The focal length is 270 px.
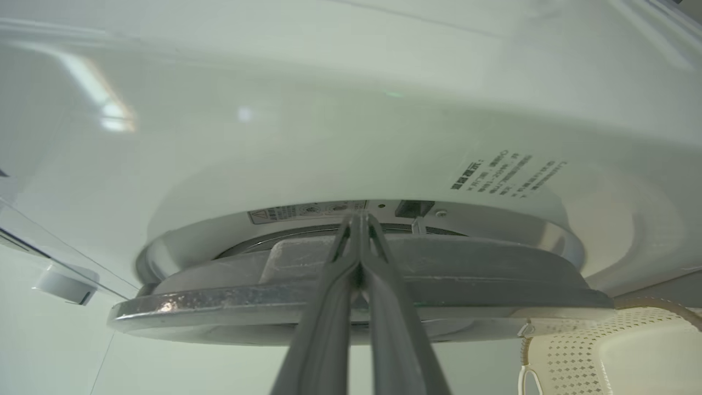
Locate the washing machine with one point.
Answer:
[329, 109]

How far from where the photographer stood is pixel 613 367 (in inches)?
15.35
